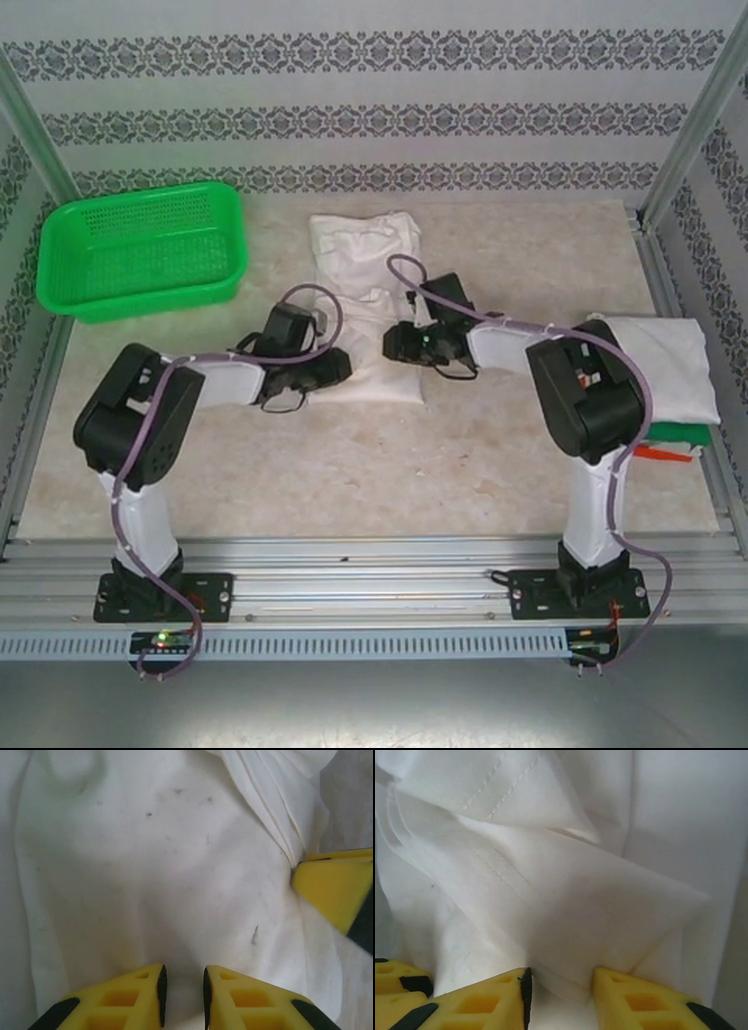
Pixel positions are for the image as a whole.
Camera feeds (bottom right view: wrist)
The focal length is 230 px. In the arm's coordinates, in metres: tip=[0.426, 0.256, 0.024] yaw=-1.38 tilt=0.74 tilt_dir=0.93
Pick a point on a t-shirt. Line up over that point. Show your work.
T-shirt: pixel (608, 908)
Where the gripper would land: (567, 976)
Offset right in the picture ≈ 0.018 m
Offset up in the picture ≈ 0.028 m
Picture right, in the arm's axes = (cos(yaw), sin(yaw)) = (cos(-1.38), sin(-1.38)) = (0.190, -0.982)
Picture up, in the arm's axes = (-sin(yaw), cos(yaw)) = (0.982, 0.190)
Move = offset right × picture right + offset up × picture up = 0.018 × (0.190, -0.982) + 0.028 × (0.982, 0.190) = (0.031, -0.012) m
New position = tip + move = (0.426, 0.256) + (0.031, -0.012) = (0.457, 0.244) m
Length of the move = √(0.031² + (-0.012)²) = 0.033 m
Lined up before moving (within 0.02 m)? 0.033 ≥ 0.02, so no
